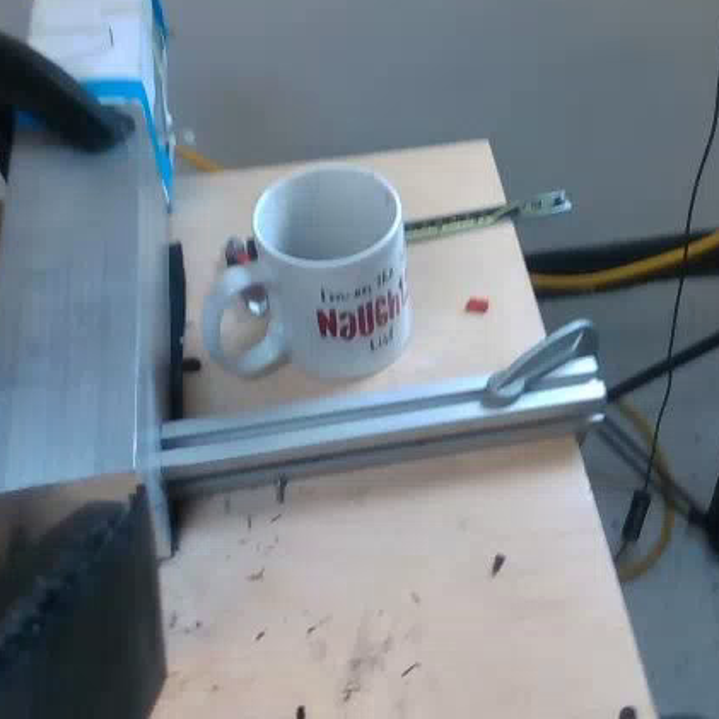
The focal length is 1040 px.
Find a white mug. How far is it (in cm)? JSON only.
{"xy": [328, 267], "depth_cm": 53.7}
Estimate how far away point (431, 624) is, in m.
0.51
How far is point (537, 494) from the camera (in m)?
0.55
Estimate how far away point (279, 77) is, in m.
1.20
